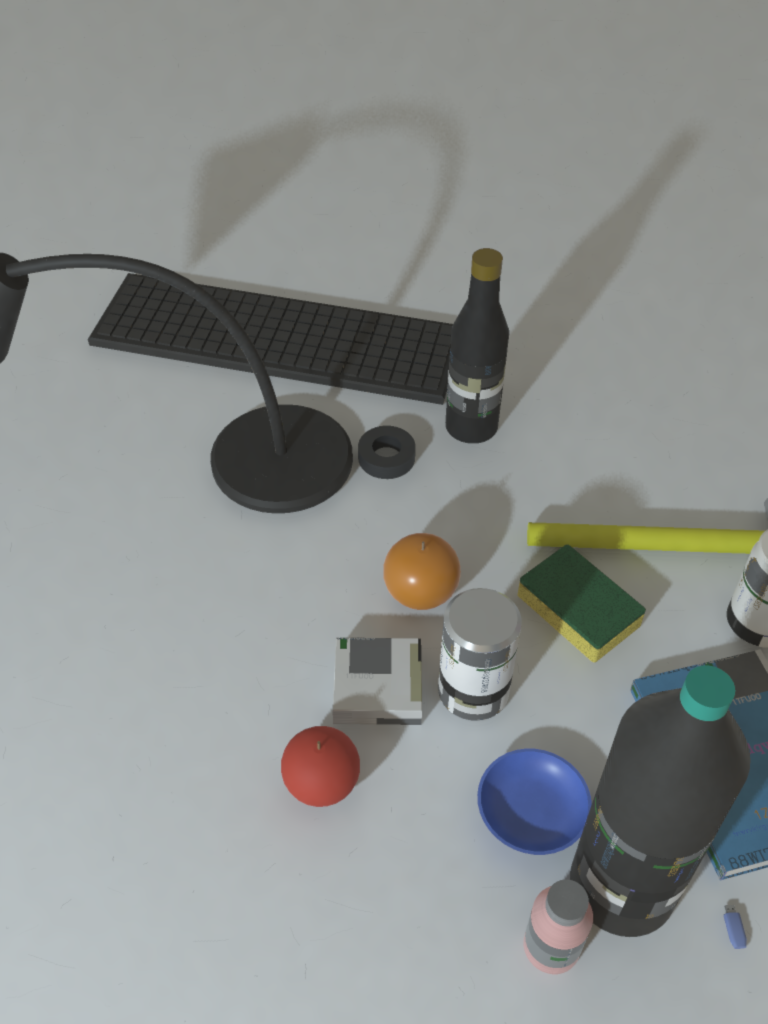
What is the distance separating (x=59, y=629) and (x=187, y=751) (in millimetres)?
190

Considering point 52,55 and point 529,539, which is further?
point 52,55

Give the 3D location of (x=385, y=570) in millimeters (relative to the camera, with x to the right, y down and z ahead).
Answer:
(1, 56, 1066)

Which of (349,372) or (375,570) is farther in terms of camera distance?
(349,372)

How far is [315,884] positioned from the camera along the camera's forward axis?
0.914 m

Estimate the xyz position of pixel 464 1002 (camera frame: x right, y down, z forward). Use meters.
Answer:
(0.062, 0.378, 0.855)

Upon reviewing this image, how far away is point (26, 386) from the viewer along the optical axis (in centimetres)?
129.2

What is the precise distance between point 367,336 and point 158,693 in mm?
517

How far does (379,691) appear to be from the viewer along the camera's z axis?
100.3 cm

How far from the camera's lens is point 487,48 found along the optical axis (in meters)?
1.808

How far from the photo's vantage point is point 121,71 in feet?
5.754

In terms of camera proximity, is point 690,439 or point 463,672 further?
point 690,439

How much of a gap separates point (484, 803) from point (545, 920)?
5.55 inches

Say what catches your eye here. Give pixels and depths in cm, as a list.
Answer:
- box (377, 681): 100.9 cm
- keyboard (282, 338): 132.3 cm

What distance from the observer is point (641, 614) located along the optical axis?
1055 millimetres

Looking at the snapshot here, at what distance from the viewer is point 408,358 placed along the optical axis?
1301 millimetres

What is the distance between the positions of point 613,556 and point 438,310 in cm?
42.1

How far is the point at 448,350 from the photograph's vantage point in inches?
51.68
